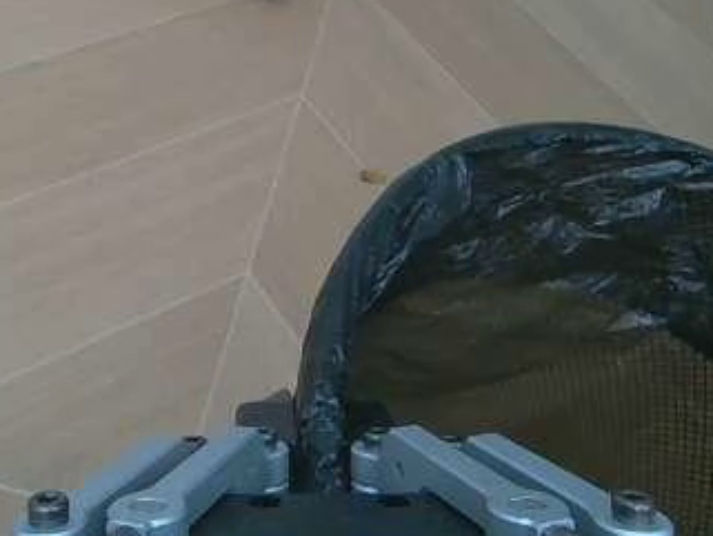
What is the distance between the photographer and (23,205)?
2.102ft

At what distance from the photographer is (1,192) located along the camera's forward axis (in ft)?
2.115

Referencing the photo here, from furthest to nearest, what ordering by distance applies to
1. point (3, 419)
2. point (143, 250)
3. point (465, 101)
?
point (465, 101), point (143, 250), point (3, 419)

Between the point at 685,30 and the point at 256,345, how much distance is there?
596 mm

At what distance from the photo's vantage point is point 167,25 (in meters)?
0.786

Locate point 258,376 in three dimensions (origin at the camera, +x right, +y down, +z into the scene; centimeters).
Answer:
(-6.8, 7.4, 60.2)

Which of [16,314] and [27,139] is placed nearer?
[16,314]

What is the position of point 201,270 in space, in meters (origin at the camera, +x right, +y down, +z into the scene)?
(-0.116, 0.001, 0.641)

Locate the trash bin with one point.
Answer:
(665, 383)

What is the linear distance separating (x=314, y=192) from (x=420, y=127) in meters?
0.128

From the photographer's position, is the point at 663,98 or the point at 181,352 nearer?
the point at 181,352

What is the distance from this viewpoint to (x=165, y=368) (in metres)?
0.590

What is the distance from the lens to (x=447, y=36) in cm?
85.2

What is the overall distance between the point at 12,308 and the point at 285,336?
7.58 inches

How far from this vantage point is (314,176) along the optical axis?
71.6 cm

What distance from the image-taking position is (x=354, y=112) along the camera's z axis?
768 mm

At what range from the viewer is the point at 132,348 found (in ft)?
1.948

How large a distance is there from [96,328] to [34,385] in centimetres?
5.9
